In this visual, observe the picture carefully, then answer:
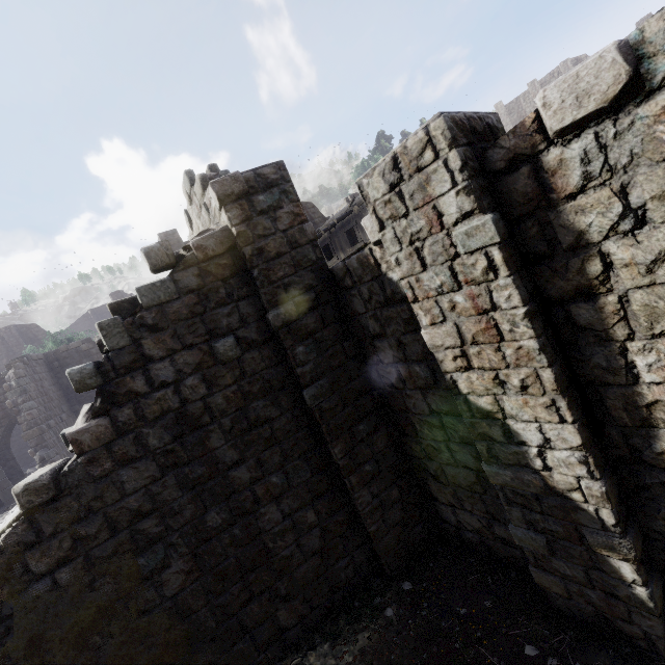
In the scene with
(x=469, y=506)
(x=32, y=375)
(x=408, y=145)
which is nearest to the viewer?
(x=408, y=145)

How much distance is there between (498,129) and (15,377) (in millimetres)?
22048

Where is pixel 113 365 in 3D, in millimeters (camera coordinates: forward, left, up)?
(4895, 3220, -482)

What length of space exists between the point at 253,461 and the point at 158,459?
1.43 m

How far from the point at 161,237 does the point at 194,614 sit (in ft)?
75.7

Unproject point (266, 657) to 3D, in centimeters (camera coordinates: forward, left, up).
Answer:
(541, 107, -528)

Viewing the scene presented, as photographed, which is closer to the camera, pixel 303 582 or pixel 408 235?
pixel 408 235

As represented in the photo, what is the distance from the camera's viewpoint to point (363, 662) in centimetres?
496

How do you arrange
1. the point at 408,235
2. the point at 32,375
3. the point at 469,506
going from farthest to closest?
the point at 32,375
the point at 469,506
the point at 408,235

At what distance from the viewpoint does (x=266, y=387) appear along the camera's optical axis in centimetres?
569

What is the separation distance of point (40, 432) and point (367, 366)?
58.4 ft

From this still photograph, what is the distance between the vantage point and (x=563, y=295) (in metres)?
3.33

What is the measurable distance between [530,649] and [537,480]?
7.84 feet

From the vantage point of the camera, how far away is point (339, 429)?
5.84 m

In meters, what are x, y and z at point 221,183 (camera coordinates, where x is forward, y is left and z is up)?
(5.26, 1.75, 2.36)

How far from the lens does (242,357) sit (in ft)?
18.2

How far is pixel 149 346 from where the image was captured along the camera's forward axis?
5.07m

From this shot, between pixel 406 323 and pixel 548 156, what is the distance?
2.59m

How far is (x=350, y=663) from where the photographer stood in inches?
197

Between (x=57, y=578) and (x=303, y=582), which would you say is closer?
(x=57, y=578)

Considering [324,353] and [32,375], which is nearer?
[324,353]

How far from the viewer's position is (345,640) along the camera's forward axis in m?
5.38

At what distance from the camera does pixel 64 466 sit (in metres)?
4.93
